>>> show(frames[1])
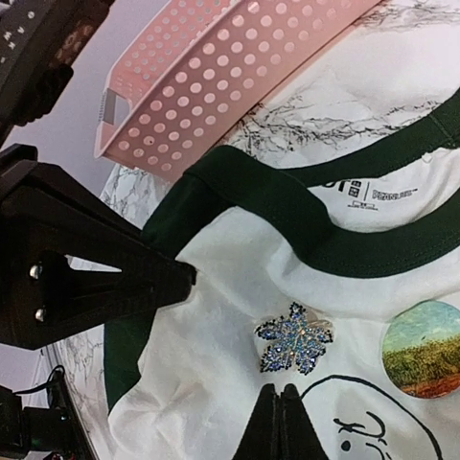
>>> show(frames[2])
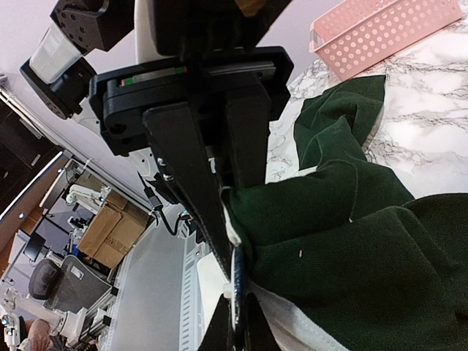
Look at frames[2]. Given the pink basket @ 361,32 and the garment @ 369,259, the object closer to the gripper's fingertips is the garment.
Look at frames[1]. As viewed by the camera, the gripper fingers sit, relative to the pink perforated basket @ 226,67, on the right.
